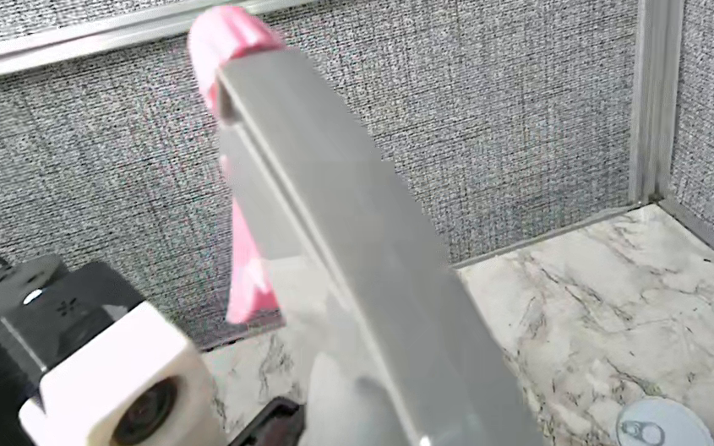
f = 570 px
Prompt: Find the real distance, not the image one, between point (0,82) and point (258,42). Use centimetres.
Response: 65.5 cm

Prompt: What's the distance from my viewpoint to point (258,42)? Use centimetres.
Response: 8.5 cm

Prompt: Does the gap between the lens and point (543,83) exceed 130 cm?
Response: no

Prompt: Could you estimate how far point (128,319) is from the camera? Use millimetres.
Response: 150 mm

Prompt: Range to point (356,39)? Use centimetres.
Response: 66.7 cm

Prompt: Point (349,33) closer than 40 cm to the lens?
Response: no

